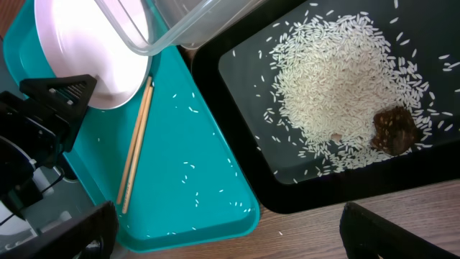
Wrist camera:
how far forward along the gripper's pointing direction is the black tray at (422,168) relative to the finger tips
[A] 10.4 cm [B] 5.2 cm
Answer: A
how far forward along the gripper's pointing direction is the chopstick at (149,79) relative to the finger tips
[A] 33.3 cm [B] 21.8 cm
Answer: B
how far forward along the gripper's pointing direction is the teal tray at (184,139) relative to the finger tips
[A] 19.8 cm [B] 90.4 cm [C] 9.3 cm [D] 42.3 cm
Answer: A
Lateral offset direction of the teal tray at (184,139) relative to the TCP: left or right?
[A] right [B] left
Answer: B
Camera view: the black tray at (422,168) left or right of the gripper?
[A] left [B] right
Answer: B
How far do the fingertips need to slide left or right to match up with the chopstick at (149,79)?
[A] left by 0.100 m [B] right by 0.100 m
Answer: A
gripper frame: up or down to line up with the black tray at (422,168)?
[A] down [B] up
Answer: A
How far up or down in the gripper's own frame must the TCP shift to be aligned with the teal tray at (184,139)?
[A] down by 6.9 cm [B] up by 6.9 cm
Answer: A
